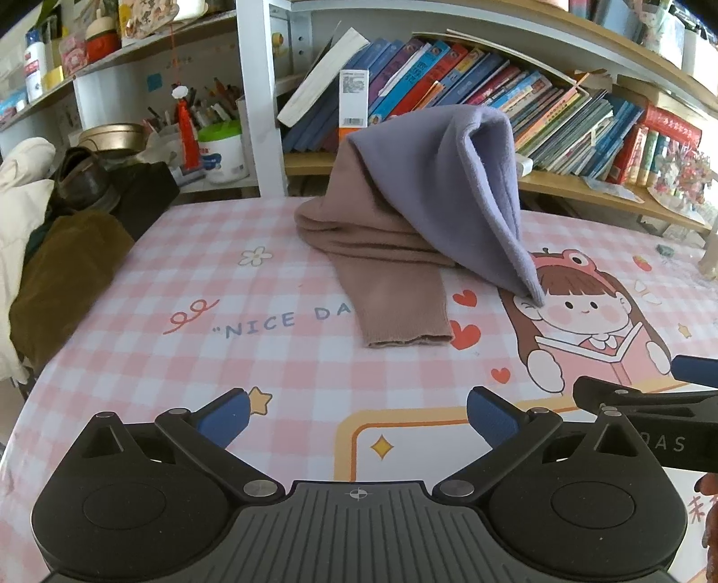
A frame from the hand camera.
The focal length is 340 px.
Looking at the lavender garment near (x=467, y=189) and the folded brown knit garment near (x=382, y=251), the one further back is the folded brown knit garment.
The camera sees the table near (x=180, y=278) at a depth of 339 mm.
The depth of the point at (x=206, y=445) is 70 mm.
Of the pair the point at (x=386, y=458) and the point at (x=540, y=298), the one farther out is the point at (x=540, y=298).
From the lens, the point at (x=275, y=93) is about 378 mm away.
